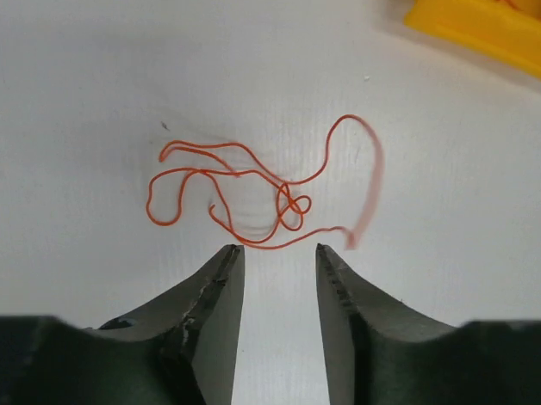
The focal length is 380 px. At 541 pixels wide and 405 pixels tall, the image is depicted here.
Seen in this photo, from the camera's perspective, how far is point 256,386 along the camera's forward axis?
0.931 ft

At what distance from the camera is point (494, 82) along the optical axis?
255mm

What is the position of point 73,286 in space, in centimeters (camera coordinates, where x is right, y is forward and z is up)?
(-13.2, 25.2, -5.6)

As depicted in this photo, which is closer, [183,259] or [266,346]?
[183,259]

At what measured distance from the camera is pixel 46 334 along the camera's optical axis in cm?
3.4

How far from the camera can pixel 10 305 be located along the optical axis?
0.250 m

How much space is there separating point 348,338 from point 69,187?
0.220 meters

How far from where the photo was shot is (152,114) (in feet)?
0.773

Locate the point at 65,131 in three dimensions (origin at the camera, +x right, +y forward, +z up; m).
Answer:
(-0.125, 0.232, 0.044)

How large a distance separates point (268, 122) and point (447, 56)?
0.130m

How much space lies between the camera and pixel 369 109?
24.9 centimetres

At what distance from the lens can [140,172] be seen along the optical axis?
242 millimetres

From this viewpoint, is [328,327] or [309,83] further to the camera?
[309,83]

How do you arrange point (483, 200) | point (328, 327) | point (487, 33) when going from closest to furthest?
point (328, 327), point (487, 33), point (483, 200)

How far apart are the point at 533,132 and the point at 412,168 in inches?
3.81

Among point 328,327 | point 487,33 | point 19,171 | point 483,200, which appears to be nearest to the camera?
point 328,327

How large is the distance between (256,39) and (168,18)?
0.175 ft

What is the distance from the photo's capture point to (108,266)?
0.827 ft

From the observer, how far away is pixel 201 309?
84 millimetres

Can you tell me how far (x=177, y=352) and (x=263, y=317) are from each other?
220mm

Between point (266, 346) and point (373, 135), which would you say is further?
point (266, 346)

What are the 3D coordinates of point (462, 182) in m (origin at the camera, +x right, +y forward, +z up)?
(0.140, 0.268, 0.014)

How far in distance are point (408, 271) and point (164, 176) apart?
0.620 ft
